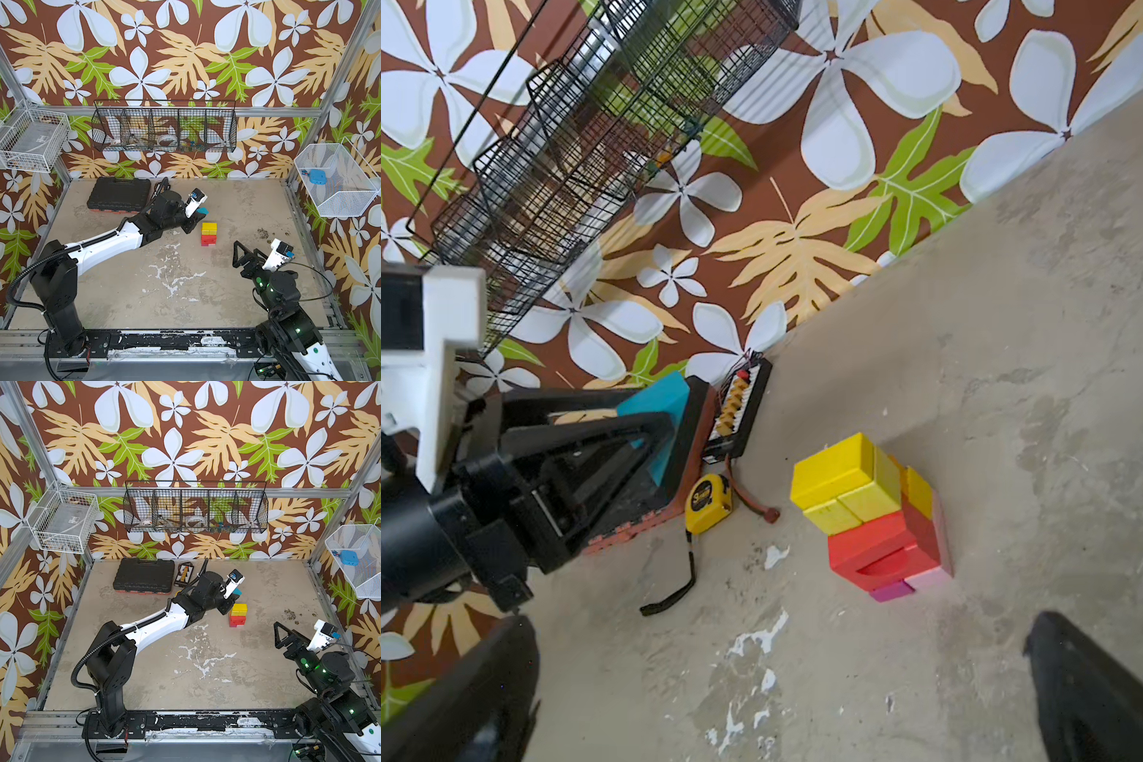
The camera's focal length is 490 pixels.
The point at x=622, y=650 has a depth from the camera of 22 inches.
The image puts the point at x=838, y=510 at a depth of 13 inches.
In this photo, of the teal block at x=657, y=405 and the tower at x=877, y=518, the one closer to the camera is the teal block.
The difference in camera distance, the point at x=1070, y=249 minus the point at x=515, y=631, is 13 inches.
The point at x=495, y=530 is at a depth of 9 inches.
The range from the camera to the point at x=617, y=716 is 20 inches.
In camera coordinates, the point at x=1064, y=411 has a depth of 13 inches.
